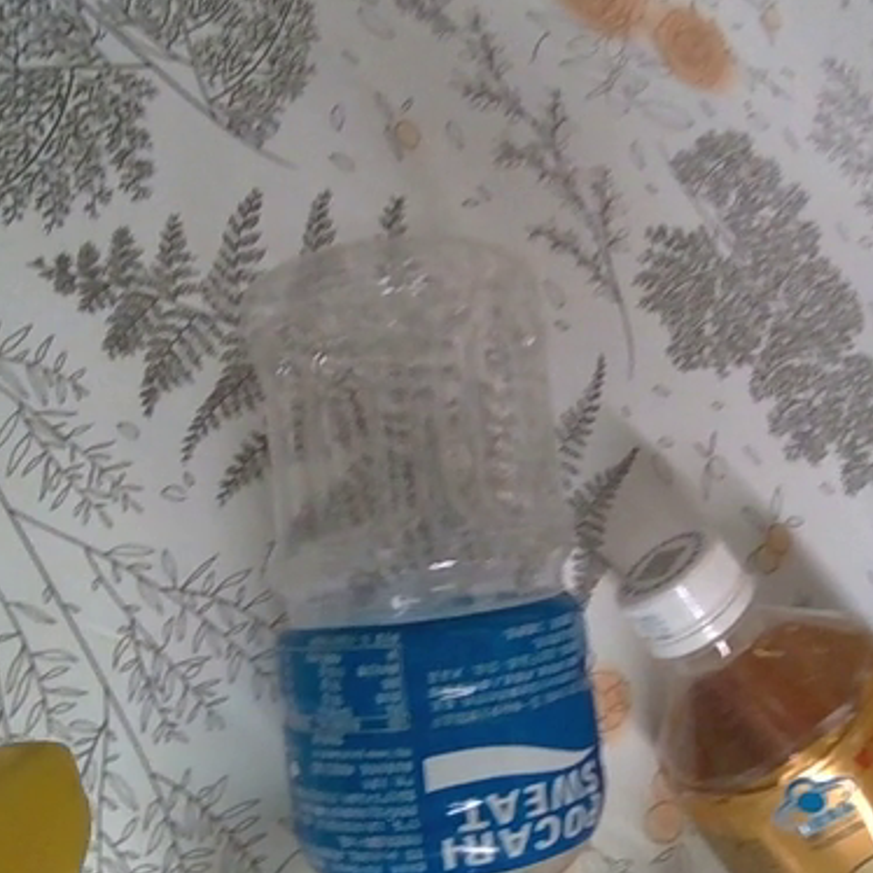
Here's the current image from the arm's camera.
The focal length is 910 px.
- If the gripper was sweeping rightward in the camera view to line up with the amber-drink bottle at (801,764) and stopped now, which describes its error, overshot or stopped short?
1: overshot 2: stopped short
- 2
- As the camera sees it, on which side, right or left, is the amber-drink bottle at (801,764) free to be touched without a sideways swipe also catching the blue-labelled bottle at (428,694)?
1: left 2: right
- 2
